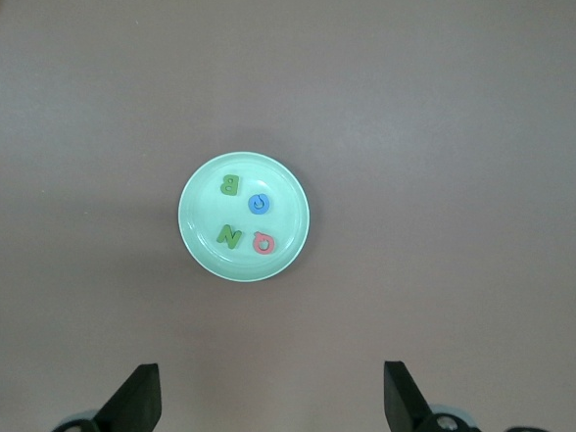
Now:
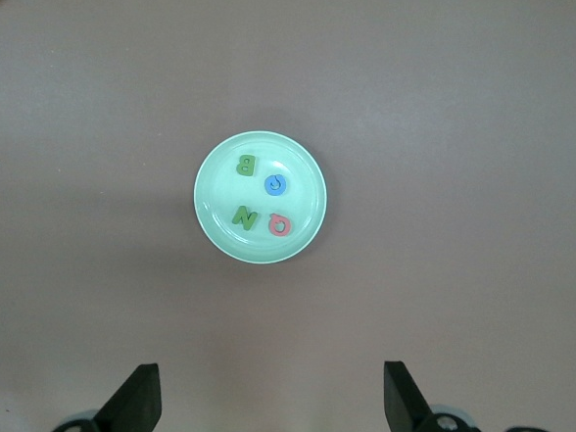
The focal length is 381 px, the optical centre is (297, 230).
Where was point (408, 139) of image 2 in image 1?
[388, 159]
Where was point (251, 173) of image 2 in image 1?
[235, 193]
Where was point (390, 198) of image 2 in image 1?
[371, 215]
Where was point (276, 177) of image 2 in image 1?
[260, 197]
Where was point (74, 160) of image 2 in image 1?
[59, 180]
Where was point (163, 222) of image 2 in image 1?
[148, 241]
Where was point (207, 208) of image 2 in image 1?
[191, 227]
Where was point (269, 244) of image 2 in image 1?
[254, 262]
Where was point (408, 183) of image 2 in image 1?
[388, 201]
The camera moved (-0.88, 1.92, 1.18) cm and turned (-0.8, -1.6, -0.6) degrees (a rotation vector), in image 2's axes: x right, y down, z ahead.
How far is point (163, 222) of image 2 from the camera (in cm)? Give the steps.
In image 1: (148, 241)
Lens distortion: small
Without the rotation = (148, 241) rotated by (0.8, 1.6, 0.6) degrees = (160, 234)
Parallax in y = 234 − 222 = 12 px
Pixels from centre = 234 − 230 = 4 px
Depth = (focal length × move down − pixels from centre × move ahead) / parallax = (381 × 1.92 − 4 × 1.18) / 12 = (731.52 − 4.72) / 12 = 726.8 / 12 = 60.6 cm
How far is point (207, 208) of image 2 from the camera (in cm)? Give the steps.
In image 1: (191, 227)
Lens distortion: small
Without the rotation = (191, 227) rotated by (0.8, 1.6, 0.6) degrees = (202, 221)
Parallax in y = 221 − 208 = 13 px
Pixels from centre = 221 − 230 = -9 px
Depth = (focal length × move down − pixels from centre × move ahead) / parallax = (381 × 1.92 − (-9) × 1.18) / 13 = (731.52 − (-10.62)) / 13 = 742.14 / 13 = 57.1 cm
